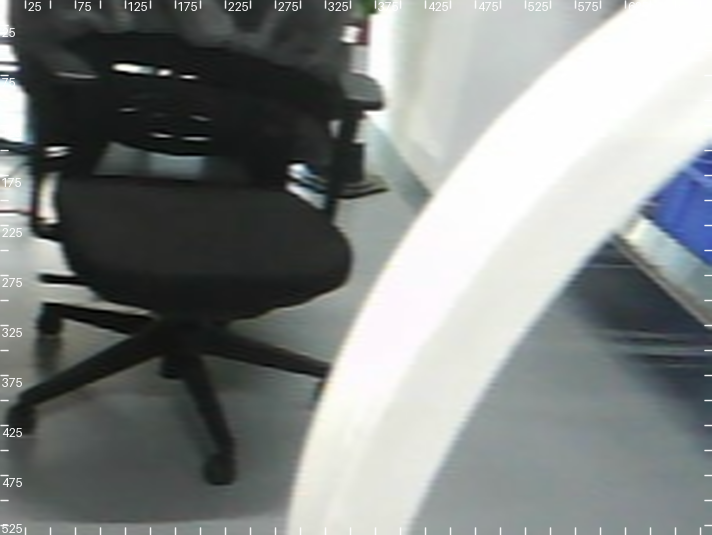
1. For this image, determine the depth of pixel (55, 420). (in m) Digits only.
2.08
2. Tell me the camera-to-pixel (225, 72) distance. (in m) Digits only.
2.18
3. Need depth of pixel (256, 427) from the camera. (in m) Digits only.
2.17
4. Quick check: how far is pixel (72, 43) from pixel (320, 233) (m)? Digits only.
0.55
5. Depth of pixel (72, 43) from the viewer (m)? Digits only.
2.06
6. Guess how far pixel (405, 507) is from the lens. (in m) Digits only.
0.08
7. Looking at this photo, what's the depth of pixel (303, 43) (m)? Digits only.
2.17
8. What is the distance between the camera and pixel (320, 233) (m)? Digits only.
2.06
